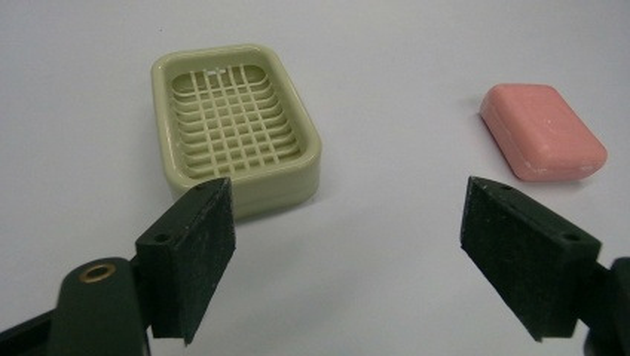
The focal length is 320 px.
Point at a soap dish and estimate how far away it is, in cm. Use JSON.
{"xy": [236, 131], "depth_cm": 20.4}
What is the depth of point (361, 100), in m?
0.259
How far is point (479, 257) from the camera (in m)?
0.091
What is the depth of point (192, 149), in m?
0.192
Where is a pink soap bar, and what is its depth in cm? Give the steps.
Location: (554, 152)
Edges: (497, 86), (575, 179)
Apparent size = √((575 − 497)² + (179 − 86)²) = 121 px
True size ≈ 8.3 cm
Distance from the camera = focal length × true size ÷ apparent size = 320 × 8.3 ÷ 121 = 22.0 cm
